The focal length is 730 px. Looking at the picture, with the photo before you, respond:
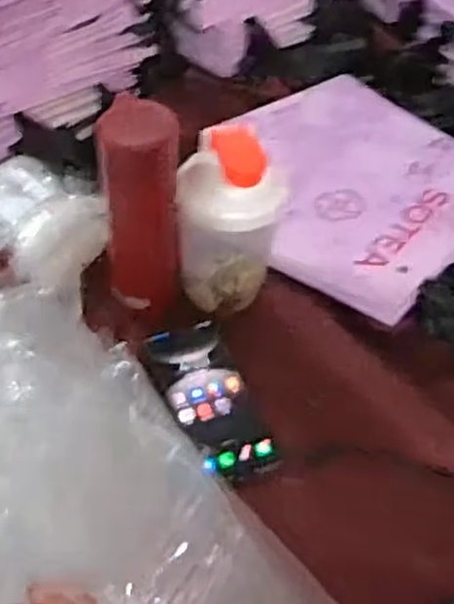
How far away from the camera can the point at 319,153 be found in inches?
34.24

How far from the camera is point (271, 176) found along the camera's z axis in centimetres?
83.7

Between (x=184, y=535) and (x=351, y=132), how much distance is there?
0.538 metres

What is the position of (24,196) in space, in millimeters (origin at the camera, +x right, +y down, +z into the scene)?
(-223, -117, 780)

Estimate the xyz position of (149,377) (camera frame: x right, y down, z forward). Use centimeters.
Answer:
(-7.3, 6.9, 68.1)

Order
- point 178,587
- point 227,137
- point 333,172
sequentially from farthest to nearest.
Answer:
point 333,172, point 227,137, point 178,587

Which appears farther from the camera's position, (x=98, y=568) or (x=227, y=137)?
(x=227, y=137)

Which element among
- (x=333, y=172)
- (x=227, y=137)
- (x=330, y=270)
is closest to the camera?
(x=227, y=137)

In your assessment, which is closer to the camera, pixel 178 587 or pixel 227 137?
pixel 178 587

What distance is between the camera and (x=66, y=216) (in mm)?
763

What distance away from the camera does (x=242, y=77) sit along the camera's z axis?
1056 millimetres

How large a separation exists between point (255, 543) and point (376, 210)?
373mm

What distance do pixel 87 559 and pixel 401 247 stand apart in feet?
1.361

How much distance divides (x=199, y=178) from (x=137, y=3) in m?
0.380

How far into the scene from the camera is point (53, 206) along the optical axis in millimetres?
774

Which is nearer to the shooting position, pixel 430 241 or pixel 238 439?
pixel 238 439

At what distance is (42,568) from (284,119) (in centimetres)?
60.6

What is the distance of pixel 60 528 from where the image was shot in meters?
0.580

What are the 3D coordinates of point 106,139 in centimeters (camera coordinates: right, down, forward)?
(-10.1, -13.7, 60.0)

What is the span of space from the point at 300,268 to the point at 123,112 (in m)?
0.242

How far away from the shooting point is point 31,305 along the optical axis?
2.249ft

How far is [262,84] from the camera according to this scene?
104.2 centimetres

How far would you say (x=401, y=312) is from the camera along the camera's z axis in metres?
0.712
